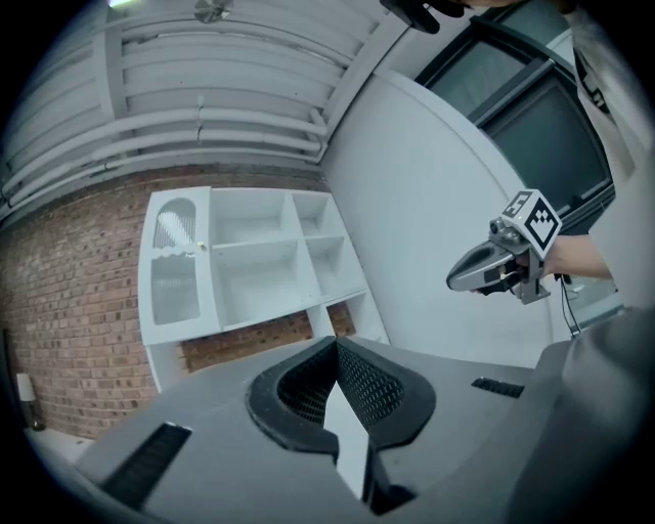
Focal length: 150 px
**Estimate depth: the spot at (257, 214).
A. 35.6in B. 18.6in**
A

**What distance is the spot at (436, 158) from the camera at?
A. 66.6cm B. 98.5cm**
A

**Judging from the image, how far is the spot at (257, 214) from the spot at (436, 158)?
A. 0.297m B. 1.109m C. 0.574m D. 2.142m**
B

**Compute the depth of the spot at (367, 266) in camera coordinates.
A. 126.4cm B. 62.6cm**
A

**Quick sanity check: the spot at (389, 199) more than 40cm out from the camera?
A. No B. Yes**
B

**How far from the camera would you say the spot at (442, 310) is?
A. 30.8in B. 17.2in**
A

